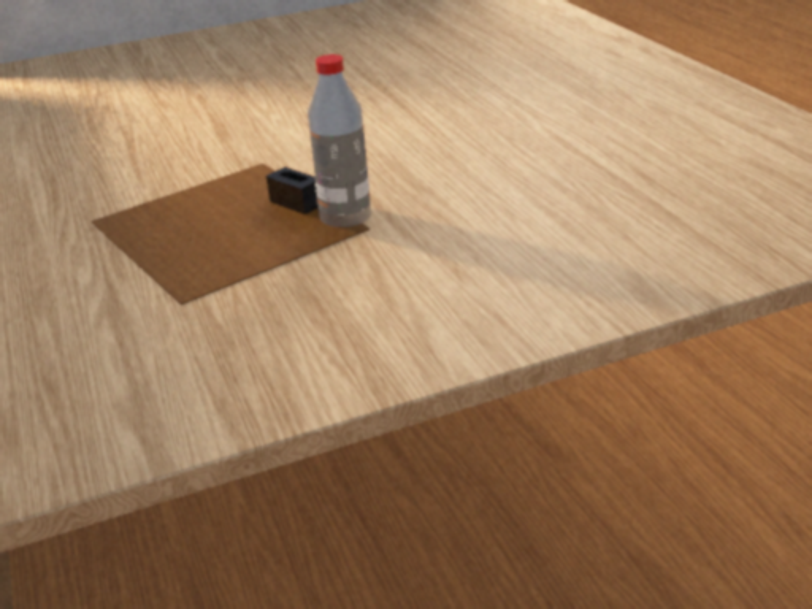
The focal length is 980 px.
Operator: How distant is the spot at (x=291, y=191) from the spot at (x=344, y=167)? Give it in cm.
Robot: 9.8
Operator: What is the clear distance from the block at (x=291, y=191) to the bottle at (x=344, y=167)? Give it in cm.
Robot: 0.9
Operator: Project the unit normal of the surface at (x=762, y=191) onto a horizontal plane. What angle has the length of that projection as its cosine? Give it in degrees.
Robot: 90
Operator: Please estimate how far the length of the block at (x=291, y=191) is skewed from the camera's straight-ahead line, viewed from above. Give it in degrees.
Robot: 47
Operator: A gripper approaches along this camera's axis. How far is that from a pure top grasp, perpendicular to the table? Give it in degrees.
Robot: 58
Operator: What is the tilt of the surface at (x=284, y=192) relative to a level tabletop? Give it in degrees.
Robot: 89
